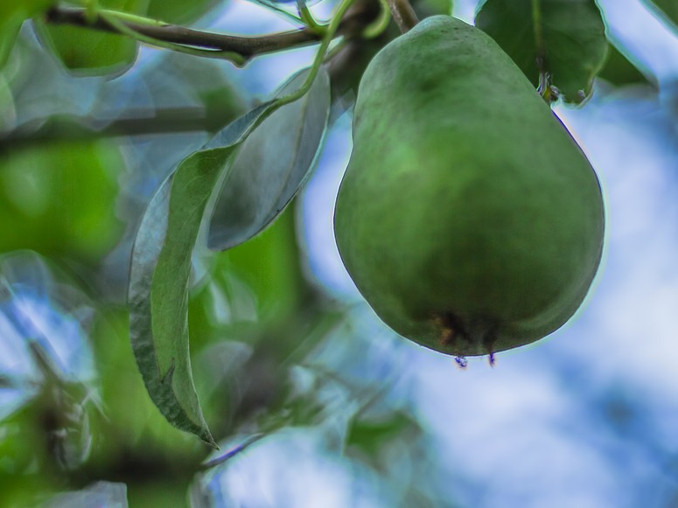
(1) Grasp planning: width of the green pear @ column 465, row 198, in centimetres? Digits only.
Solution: 5.9
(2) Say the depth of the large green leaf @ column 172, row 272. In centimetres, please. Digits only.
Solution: 37.4
